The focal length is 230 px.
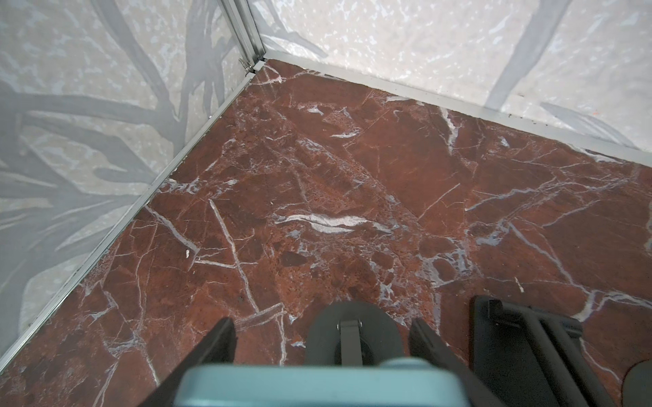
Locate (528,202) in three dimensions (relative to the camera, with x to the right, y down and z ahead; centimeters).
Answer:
(19.7, 0.0, 22.1)

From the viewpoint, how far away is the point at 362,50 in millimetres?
326

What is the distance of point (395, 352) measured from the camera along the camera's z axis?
189mm

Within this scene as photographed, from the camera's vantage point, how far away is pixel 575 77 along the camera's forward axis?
228 mm

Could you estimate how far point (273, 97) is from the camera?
1.103 feet

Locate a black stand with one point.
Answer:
(522, 338)

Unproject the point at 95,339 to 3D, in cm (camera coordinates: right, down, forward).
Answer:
(-23.4, 13.1, 23.3)

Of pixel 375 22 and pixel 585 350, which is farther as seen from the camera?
pixel 375 22

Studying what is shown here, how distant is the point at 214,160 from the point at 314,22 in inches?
9.19

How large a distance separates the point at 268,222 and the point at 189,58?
282mm

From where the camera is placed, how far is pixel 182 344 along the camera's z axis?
21.8 centimetres

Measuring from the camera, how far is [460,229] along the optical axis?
0.221 m

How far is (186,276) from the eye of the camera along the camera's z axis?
245 millimetres

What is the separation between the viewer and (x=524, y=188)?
22.7cm

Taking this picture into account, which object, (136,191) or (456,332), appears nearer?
(456,332)

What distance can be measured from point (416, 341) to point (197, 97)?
1.440 ft

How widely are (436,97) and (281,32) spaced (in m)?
0.265

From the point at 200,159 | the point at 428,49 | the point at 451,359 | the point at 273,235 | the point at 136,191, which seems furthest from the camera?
the point at 136,191
